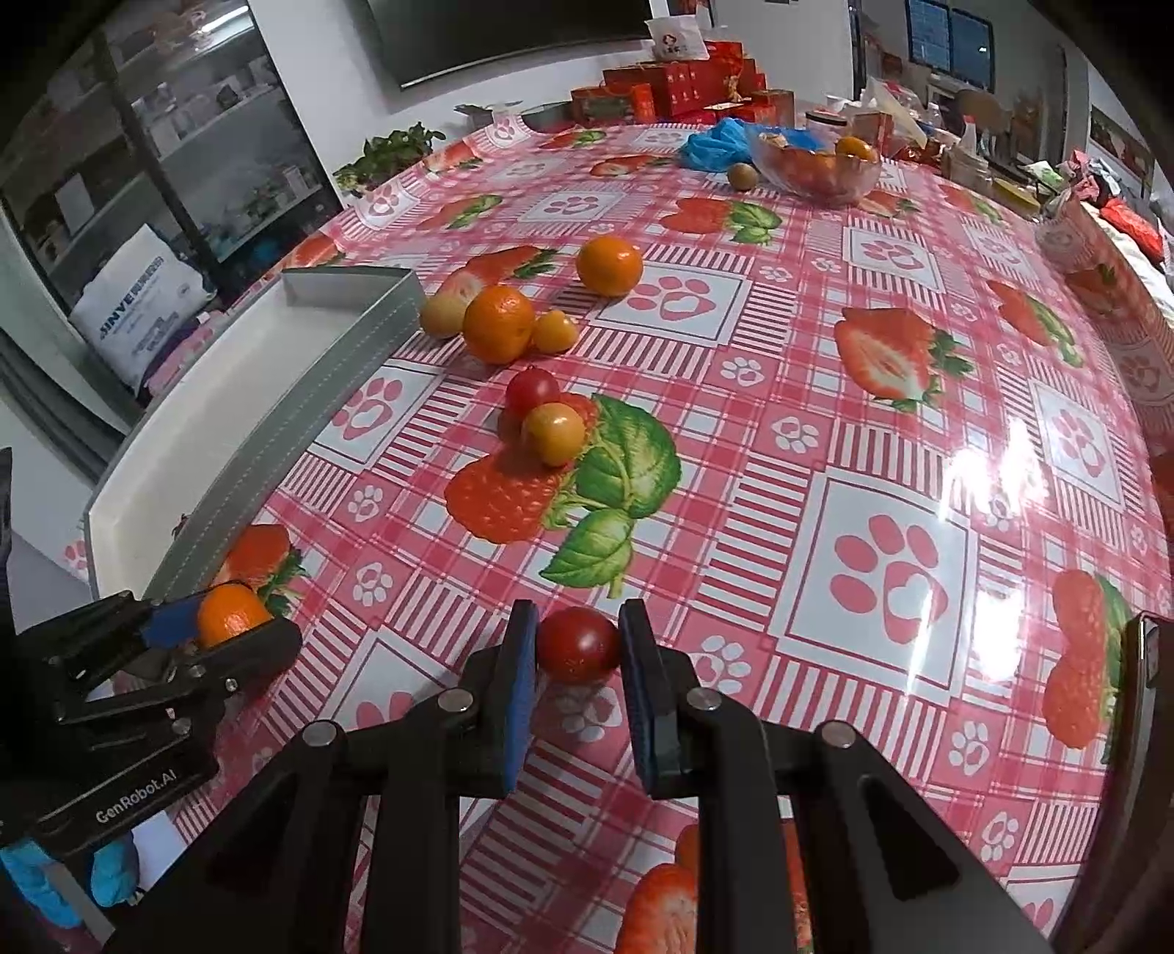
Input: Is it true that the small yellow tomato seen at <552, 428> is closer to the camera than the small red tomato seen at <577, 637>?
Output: no
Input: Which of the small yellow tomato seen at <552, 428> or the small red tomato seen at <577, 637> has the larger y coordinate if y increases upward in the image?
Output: the small yellow tomato
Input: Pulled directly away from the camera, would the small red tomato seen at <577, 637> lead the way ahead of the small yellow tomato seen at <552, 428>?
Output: no
